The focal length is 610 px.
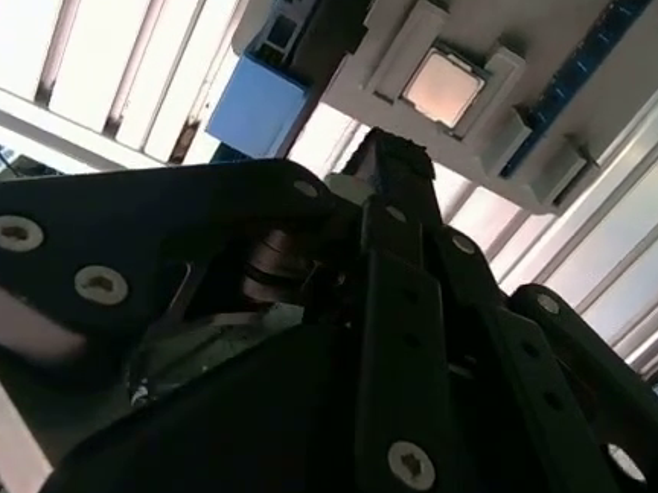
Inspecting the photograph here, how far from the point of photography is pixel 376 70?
30.1 cm

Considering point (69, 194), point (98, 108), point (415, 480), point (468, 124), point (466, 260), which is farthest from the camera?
point (98, 108)

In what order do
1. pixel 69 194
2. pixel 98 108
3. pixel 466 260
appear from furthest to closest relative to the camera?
pixel 98 108, pixel 466 260, pixel 69 194

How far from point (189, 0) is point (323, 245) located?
0.788 feet

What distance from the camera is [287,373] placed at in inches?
3.09

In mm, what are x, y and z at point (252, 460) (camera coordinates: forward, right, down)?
(66, -8, 23)

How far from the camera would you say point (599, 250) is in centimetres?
37.8

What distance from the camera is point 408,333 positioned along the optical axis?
0.086 m

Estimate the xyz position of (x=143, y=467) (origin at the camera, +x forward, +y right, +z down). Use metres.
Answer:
(0.060, -0.018, 0.021)

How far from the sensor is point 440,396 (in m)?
0.078

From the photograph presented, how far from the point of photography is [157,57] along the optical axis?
323mm

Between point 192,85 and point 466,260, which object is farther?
point 192,85

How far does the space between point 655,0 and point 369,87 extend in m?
0.145

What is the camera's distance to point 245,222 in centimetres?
10.0

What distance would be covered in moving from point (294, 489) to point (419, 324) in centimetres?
3.2

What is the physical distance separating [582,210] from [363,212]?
0.937ft

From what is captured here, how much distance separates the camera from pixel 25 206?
81 mm

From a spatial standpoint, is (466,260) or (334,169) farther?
(334,169)

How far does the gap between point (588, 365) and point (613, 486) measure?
3.7 centimetres

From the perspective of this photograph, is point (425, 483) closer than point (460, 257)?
Yes

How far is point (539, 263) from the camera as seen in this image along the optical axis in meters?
0.387

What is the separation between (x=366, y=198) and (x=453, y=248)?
0.067 feet

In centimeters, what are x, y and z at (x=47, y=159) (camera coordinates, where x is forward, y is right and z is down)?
(36.0, -16.6, -5.2)
